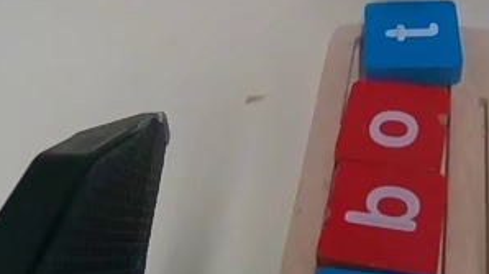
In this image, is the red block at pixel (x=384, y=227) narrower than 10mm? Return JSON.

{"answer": false}

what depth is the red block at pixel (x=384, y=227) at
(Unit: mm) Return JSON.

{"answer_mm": 167}

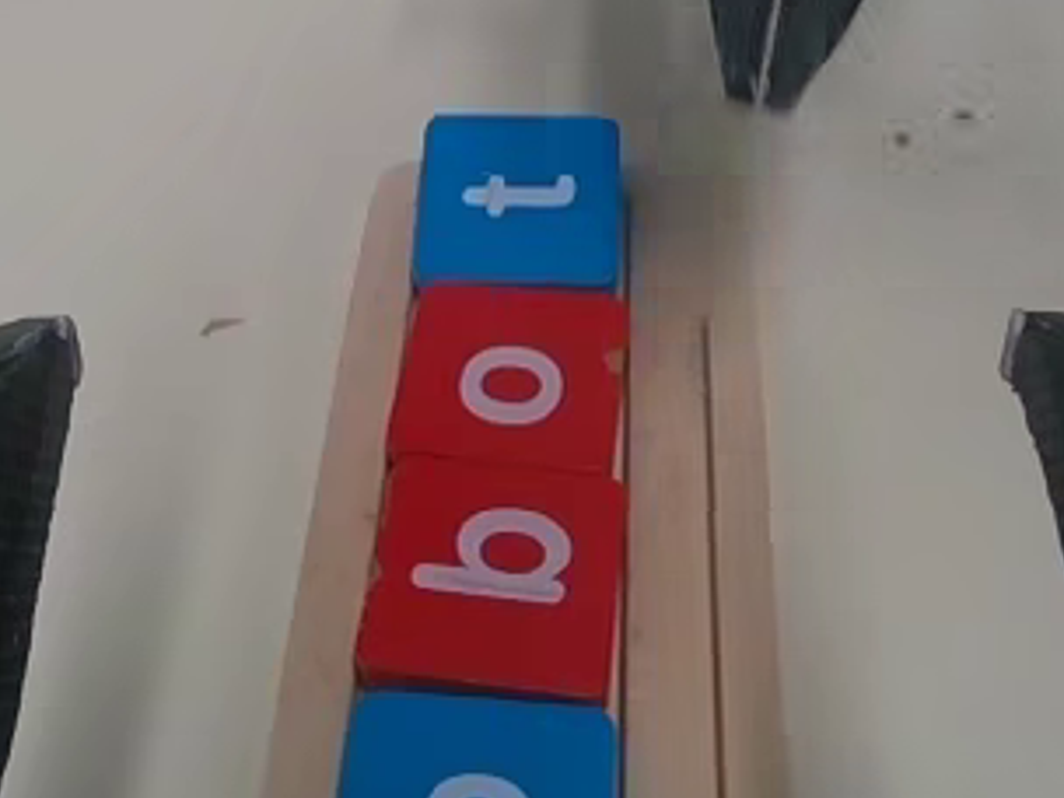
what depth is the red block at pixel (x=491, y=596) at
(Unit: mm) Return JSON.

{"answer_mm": 168}

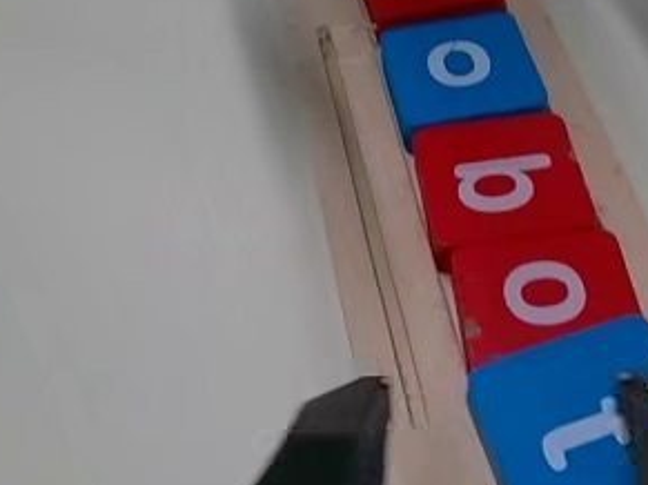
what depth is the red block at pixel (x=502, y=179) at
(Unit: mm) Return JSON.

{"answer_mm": 172}

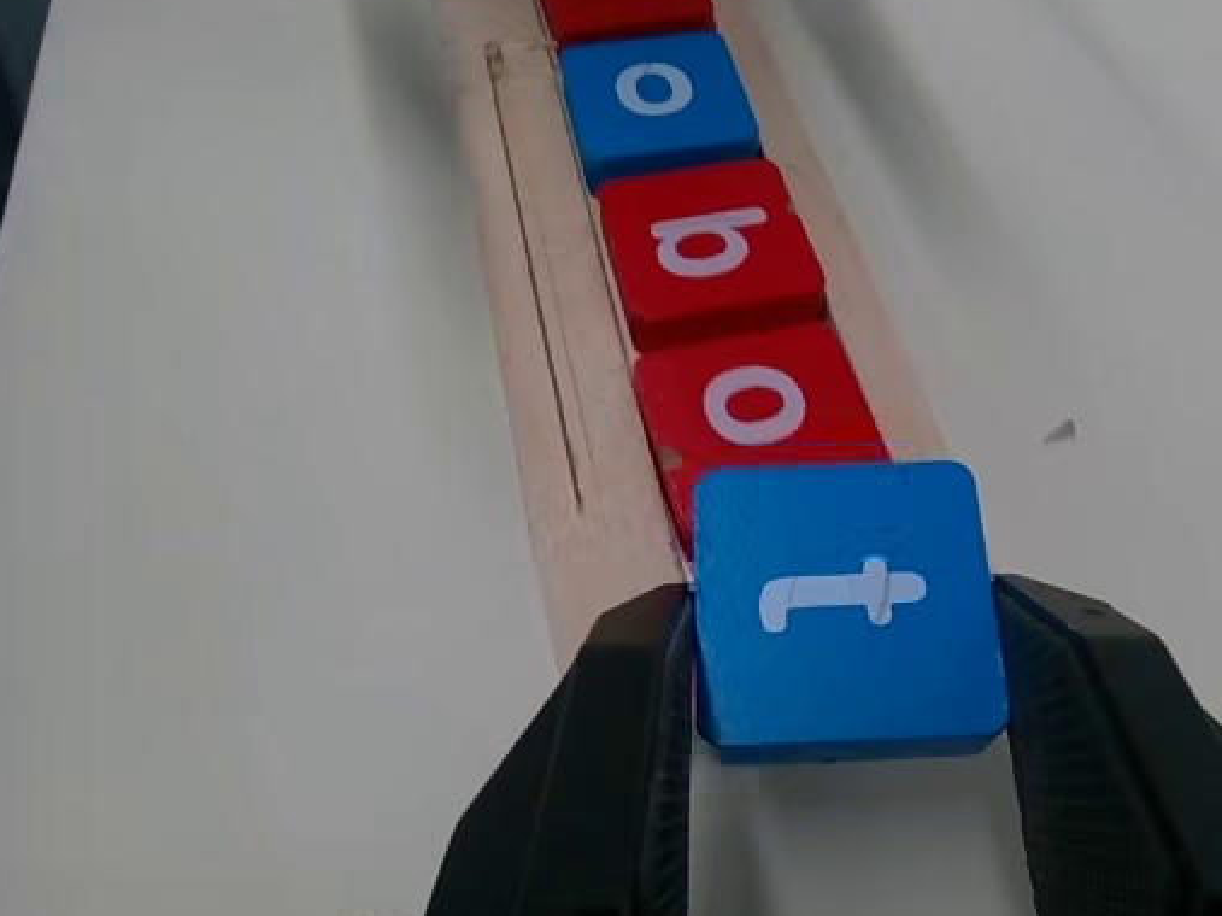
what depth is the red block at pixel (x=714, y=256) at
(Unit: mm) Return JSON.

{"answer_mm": 149}

